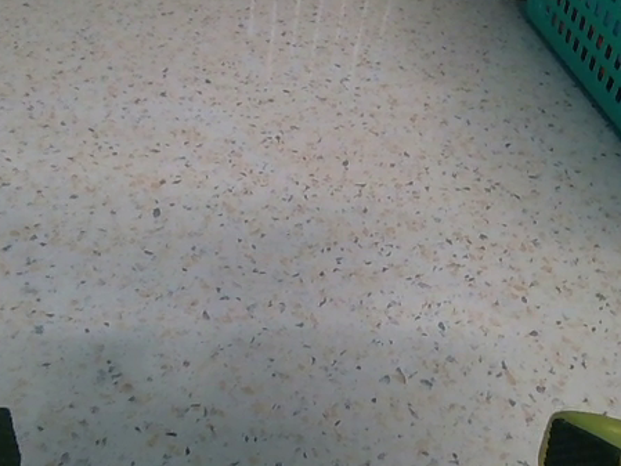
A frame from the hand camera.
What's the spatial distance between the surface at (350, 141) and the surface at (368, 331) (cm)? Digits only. 11.3
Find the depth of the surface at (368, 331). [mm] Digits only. 203
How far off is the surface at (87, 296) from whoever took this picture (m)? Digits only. 0.197
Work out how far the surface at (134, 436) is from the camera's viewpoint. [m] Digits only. 0.165
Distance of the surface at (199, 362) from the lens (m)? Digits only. 0.185
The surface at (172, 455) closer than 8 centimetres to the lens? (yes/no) no
